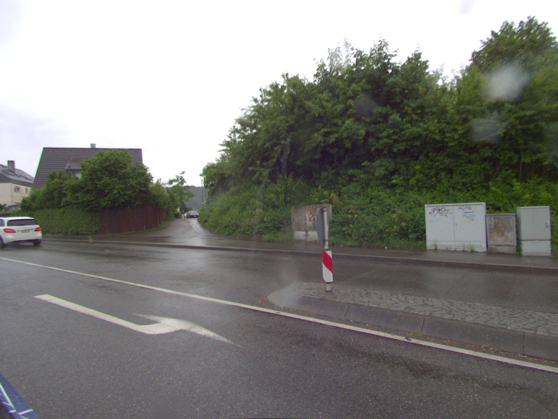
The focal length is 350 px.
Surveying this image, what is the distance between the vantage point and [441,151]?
16407mm

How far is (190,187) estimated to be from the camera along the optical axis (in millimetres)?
47354

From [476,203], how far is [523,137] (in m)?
3.36

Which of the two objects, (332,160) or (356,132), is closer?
(356,132)

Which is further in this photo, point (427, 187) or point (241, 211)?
point (241, 211)

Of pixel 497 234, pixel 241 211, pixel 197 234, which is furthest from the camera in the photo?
pixel 197 234

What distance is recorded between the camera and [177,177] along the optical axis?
153 ft

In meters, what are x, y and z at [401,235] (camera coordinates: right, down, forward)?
(4.51, 0.94, 12.93)

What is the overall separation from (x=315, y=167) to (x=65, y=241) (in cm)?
1510

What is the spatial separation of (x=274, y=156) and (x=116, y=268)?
974 centimetres

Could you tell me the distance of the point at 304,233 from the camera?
15.5 metres

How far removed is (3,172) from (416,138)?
68078mm

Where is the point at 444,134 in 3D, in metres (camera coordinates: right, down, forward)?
(6.87, -3.02, 14.58)

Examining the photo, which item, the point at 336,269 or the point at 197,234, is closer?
the point at 336,269

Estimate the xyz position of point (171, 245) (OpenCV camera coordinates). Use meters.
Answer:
(-4.78, 1.57, 15.41)

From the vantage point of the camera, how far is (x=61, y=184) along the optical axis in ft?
80.0

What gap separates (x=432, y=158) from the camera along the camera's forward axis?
15130mm

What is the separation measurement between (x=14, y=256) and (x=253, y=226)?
9.97 meters

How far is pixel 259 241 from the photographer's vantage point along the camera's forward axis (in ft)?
52.9

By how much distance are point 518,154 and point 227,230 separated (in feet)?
44.8

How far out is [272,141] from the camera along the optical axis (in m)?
17.4

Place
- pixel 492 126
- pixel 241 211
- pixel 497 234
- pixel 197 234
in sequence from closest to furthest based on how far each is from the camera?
pixel 497 234 → pixel 492 126 → pixel 241 211 → pixel 197 234

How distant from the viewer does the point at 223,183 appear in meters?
31.2
